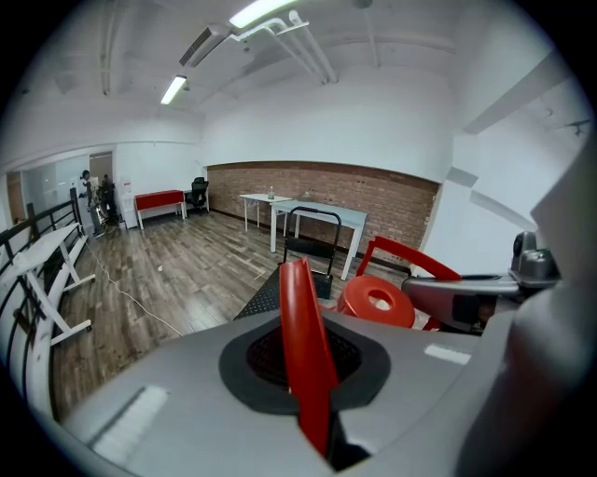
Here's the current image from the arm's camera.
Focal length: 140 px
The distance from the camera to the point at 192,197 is 325.3cm.
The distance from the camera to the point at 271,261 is 189.1cm.
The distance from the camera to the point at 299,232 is 268.1cm.
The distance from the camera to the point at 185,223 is 287.7cm.
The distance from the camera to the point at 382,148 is 150.7cm.
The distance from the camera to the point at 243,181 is 307.1cm.
